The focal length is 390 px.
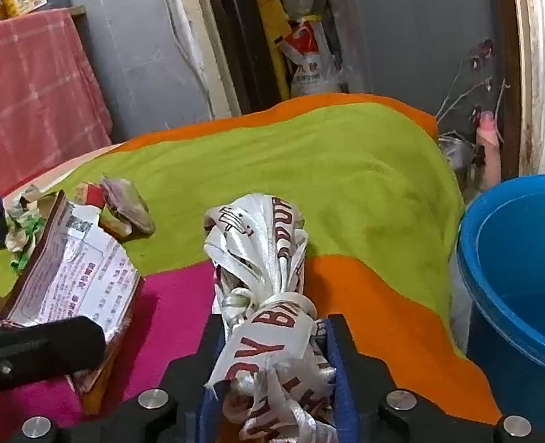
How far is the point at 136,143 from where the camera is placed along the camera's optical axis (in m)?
0.417

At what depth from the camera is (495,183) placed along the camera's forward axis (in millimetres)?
977

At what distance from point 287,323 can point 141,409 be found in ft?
0.152

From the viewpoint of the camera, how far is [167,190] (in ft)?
0.965

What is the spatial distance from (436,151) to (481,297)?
0.121m

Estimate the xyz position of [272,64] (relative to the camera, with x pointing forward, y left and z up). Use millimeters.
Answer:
(1545, -1, 658)

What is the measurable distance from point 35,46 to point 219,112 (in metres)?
0.412

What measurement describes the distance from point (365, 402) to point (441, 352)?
0.070 meters

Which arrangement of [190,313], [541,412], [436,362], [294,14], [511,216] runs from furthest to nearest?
1. [294,14]
2. [511,216]
3. [541,412]
4. [190,313]
5. [436,362]

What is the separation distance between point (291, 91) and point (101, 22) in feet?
3.572

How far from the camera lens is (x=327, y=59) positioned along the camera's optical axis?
1.565 m

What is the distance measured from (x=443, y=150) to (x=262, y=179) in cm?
93.2

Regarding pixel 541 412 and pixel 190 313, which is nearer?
pixel 190 313

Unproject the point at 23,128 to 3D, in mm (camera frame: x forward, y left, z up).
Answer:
(505, 387, 146)

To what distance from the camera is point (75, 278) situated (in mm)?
152

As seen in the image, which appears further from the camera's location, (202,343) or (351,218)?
(351,218)

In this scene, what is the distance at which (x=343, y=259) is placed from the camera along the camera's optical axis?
153 millimetres

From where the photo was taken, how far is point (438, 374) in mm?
119

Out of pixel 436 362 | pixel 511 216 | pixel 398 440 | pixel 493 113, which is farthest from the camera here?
pixel 493 113

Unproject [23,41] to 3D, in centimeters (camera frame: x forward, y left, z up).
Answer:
(49.6, 41.0, 29.8)

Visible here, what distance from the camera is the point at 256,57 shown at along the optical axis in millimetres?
1484

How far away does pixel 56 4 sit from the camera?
2.046 ft

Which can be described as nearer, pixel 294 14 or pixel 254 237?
pixel 254 237
